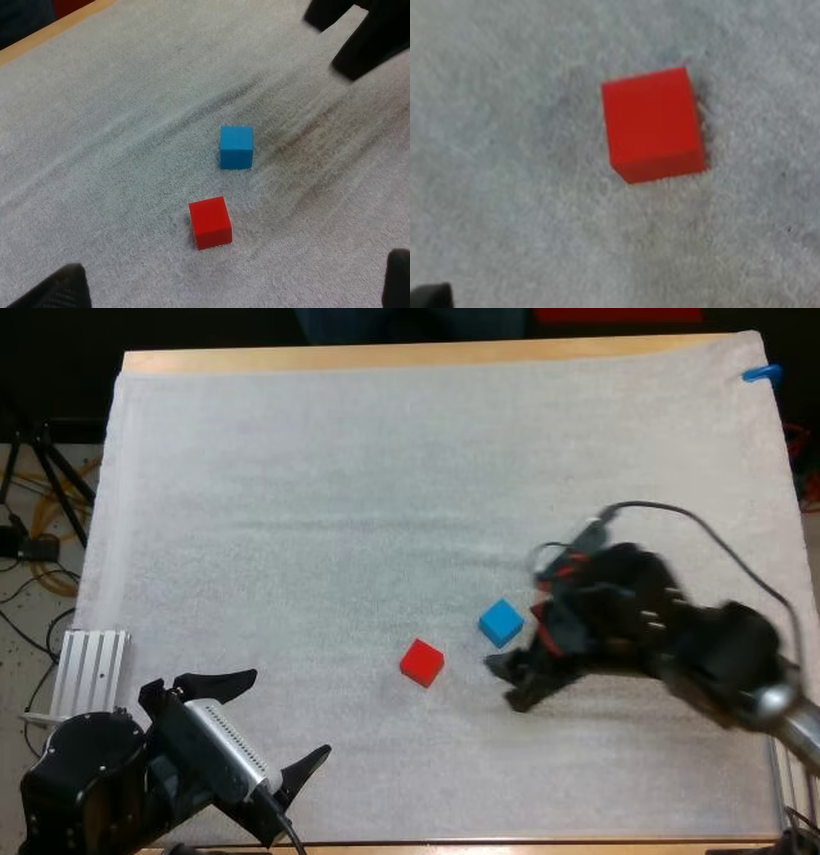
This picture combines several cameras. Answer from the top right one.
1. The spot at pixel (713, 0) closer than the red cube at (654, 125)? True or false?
false
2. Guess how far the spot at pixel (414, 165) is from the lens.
around 0.356 m
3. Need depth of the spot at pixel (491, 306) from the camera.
around 0.327 m
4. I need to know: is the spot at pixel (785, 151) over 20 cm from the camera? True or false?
true
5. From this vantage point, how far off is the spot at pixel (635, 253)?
around 0.319 m
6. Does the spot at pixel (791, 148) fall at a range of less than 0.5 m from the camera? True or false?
true
